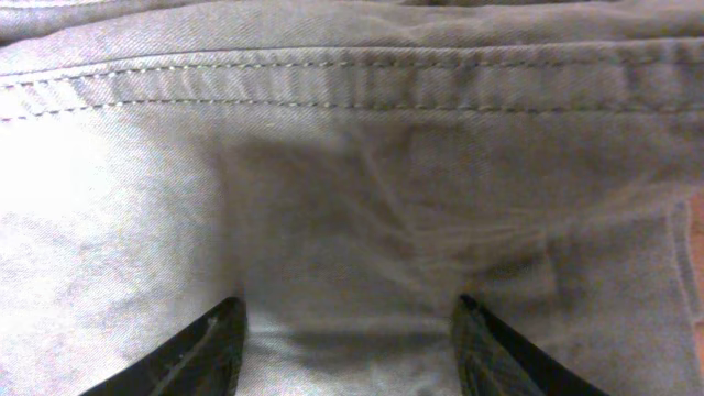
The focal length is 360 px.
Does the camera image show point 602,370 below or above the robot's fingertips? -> Point 602,370 appears below the robot's fingertips in the camera image.
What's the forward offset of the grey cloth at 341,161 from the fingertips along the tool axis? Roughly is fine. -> The forward distance from the fingertips along the gripper's pointing direction to the grey cloth at 341,161 is 1 cm.
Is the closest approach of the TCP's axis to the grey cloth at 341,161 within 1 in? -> no
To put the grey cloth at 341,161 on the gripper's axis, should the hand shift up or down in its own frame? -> For pointing at the grey cloth at 341,161, the required vertical shift in the end effector's frame is up.
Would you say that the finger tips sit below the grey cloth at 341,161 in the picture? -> Yes.
